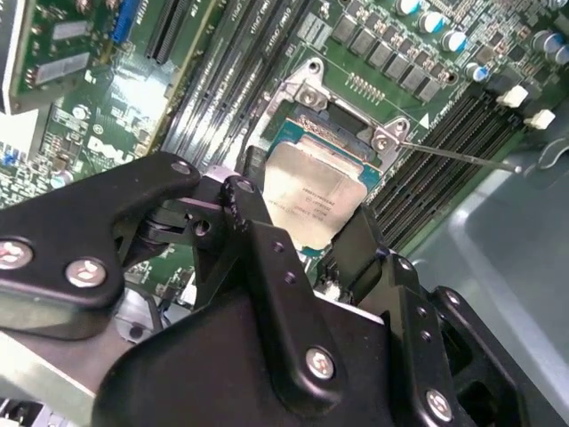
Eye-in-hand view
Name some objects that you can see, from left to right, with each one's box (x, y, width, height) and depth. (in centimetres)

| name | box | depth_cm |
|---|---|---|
| green motherboard | [0, 0, 569, 294] | 17.8 |
| silver cylindrical capacitor | [50, 170, 24, 19] | 20.1 |
| black RAM slot | [145, 0, 45, 65] | 15.7 |
| white plastic connector | [179, 271, 18, 35] | 25.3 |
| black RAM slot | [371, 85, 152, 165] | 20.7 |
| metal lever rod | [397, 141, 126, 32] | 19.6 |
| silver cylindrical capacitor | [419, 12, 26, 22] | 15.6 |
| silver cylindrical capacitor | [441, 30, 26, 22] | 16.0 |
| silver cylindrical capacitor | [465, 62, 25, 20] | 16.7 |
| white plastic connector | [497, 85, 32, 24] | 16.3 |
| white plastic connector | [525, 109, 31, 21] | 16.8 |
| silver cylindrical capacitor | [533, 30, 30, 24] | 16.0 |

